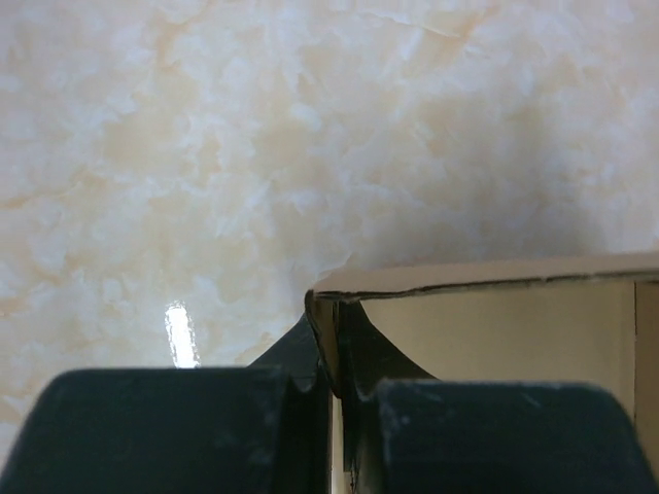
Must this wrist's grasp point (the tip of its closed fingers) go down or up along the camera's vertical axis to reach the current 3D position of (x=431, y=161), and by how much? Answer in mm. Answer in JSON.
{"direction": "up", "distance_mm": 78}

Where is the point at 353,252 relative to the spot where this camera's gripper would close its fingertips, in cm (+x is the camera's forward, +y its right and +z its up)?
(12.4, 1.2, 1.6)

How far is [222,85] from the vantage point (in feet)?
0.92

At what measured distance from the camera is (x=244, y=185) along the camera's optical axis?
0.28 meters

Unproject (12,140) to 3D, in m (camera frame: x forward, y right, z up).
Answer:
(0.281, -0.227, 0.076)

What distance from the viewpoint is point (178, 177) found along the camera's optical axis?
0.910 ft

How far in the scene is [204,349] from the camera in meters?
0.27

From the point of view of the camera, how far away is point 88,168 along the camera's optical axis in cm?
27.9

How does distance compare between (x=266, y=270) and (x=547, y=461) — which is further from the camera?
(x=266, y=270)

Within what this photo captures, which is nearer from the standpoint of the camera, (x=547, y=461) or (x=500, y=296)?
(x=547, y=461)

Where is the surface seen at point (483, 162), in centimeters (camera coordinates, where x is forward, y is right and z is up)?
(27.4, 10.1, 5.8)

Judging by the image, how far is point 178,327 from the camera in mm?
274

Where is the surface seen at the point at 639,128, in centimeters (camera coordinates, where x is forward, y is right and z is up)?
(27.2, 20.9, 8.2)

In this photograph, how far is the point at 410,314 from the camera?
26.6cm

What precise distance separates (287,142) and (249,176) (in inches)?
1.38

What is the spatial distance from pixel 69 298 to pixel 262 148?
0.17m

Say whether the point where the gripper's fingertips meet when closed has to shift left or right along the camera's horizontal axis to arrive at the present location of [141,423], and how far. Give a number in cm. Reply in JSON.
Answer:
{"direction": "left", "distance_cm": 1.6}

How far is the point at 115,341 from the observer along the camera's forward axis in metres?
0.27

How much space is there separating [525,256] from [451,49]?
0.15 m

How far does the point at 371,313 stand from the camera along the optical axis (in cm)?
26.7

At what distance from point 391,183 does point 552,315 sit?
5.40 inches

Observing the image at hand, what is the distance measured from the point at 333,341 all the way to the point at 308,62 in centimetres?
23.8

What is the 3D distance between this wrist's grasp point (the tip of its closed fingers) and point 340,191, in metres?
0.14

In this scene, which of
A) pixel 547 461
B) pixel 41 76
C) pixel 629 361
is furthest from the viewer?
pixel 41 76

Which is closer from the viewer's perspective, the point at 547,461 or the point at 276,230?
the point at 547,461

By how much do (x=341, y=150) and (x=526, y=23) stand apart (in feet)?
0.52

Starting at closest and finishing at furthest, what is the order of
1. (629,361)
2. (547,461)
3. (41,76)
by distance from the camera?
(547,461), (629,361), (41,76)
